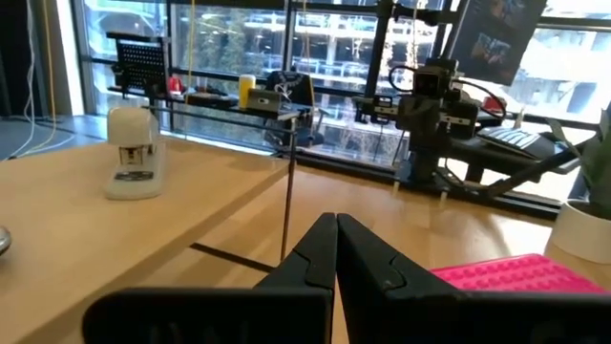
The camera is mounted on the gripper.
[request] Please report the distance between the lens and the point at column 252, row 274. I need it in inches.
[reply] 14.8 in
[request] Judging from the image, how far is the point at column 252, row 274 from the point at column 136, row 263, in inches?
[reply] 9.4 in
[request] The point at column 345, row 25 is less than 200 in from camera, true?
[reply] Yes
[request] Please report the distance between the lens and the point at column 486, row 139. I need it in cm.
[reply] 97.2 cm
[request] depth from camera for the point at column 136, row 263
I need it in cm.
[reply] 15.1 cm
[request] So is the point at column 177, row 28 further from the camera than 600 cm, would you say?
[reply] No
